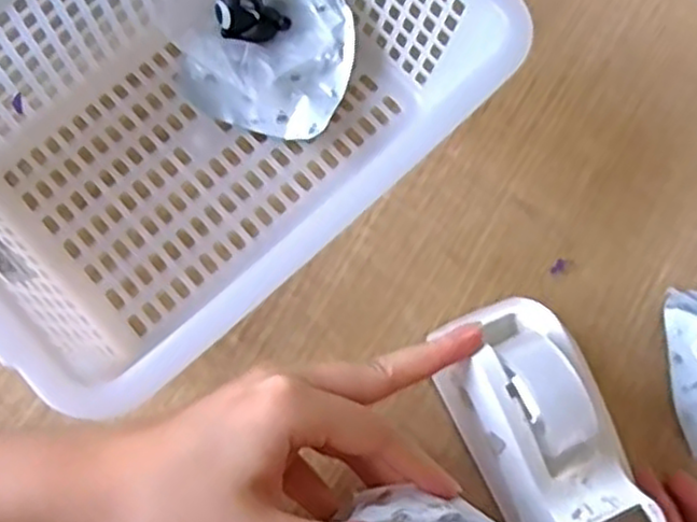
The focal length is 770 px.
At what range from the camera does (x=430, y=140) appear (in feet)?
1.075

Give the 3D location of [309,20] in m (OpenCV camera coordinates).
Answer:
(-0.022, -0.130, 0.411)

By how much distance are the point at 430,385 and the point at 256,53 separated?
19.2cm

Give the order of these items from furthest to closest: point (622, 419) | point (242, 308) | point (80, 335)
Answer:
point (622, 419)
point (80, 335)
point (242, 308)

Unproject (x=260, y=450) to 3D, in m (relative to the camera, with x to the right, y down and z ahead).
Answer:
(-0.032, 0.067, 0.276)

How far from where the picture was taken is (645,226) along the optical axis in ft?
1.365

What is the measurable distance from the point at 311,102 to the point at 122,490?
0.709 feet

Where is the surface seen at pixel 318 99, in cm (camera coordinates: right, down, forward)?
(-1.7, -8.5, 40.2)

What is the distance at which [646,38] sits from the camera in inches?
17.59

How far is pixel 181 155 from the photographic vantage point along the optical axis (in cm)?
40.0

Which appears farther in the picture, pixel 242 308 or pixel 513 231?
pixel 513 231

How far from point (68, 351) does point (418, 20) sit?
231 mm

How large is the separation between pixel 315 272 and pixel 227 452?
0.450 ft

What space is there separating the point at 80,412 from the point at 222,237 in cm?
13.2

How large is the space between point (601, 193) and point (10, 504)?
0.317 meters

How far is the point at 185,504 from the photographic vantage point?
26.9 cm

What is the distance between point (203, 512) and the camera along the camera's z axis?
0.268 metres

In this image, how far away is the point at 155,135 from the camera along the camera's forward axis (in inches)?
15.80

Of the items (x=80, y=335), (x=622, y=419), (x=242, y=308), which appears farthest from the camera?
(x=622, y=419)

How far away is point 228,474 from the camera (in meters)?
0.272

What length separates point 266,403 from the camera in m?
0.282

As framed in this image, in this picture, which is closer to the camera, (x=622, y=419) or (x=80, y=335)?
(x=80, y=335)
